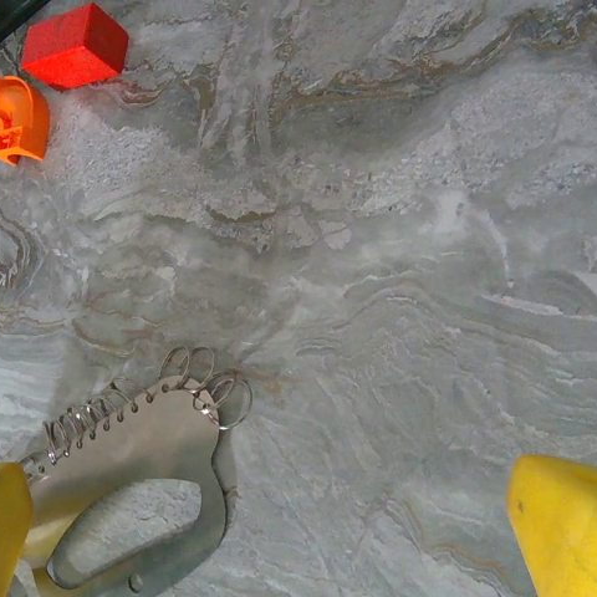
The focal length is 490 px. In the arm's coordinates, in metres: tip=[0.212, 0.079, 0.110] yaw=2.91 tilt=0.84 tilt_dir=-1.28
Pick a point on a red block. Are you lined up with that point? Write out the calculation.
Red block: at (76, 49)
Spot straight below the gripper: (401, 455)
Offset right in the image ≈ -0.156 m
Offset up in the image ≈ 0.222 m
Image right, in the arm's axes = (cos(yaw), sin(yaw)) = (cos(2.91), sin(2.91)) = (-0.973, 0.230)
Image up, in the arm's axes = (-sin(yaw), cos(yaw)) = (-0.230, -0.973)
Move = offset right × image right + offset up × image up = -0.156 × (-0.973, 0.230) + 0.222 × (-0.230, -0.973) = (0.101, -0.252) m
New position = tip + move = (0.212, 0.079) + (0.101, -0.252) = (0.313, -0.173) m
Distance to move = √(0.101² + (-0.252)²) = 0.271 m
Lined up (within 0.02 m)? 0.271 ≥ 0.02, so no
